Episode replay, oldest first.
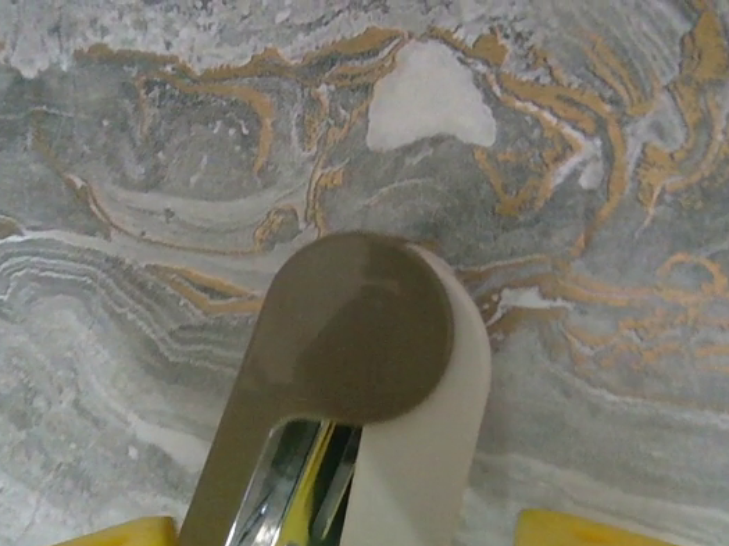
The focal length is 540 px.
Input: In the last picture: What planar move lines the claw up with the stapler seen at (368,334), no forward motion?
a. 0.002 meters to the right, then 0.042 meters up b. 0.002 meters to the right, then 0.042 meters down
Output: a. 0.002 meters to the right, then 0.042 meters up
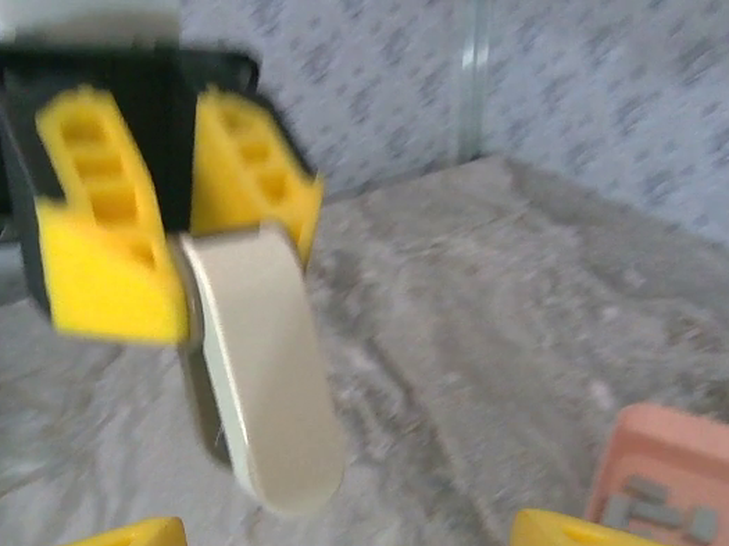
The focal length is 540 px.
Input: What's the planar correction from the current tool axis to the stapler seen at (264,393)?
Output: 0.017 meters to the left, then 0.011 meters up
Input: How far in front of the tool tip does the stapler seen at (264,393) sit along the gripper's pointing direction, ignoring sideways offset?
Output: 0.030 meters
